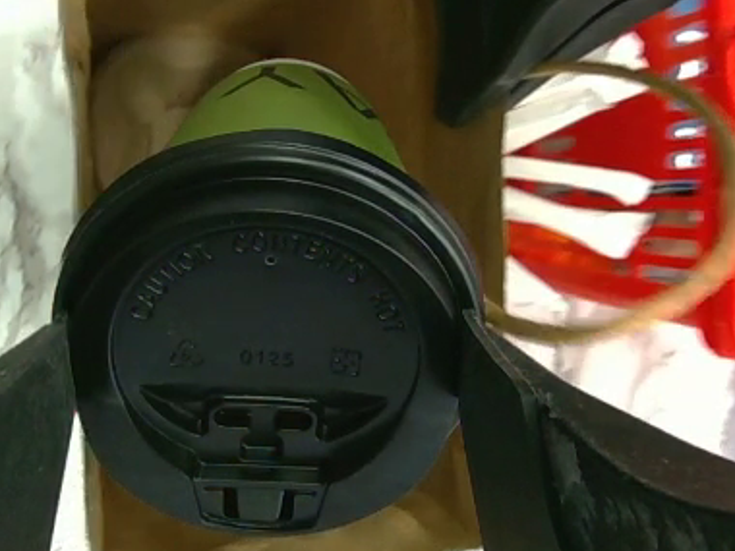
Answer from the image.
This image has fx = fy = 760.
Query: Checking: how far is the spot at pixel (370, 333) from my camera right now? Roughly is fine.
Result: It's 14 cm away.
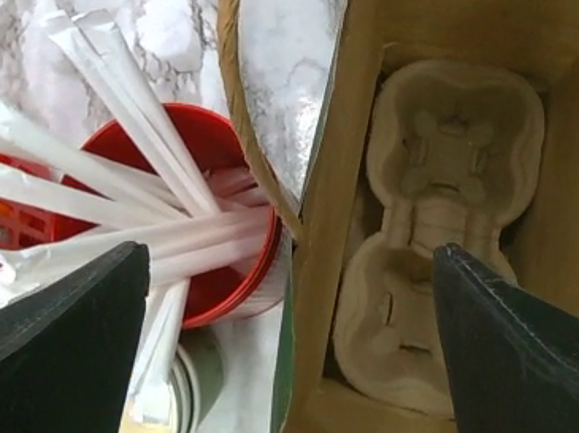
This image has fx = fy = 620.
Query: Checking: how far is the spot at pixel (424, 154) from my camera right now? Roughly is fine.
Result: It's 40 cm away.
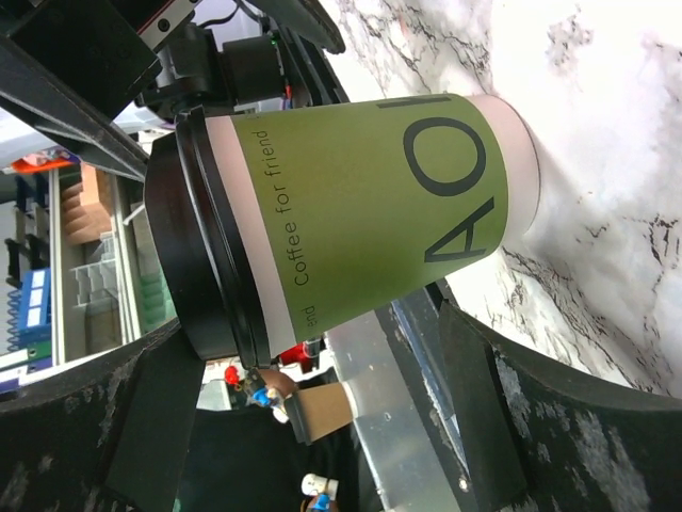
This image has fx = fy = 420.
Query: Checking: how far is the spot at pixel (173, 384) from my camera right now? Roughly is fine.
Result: It's 11 cm away.
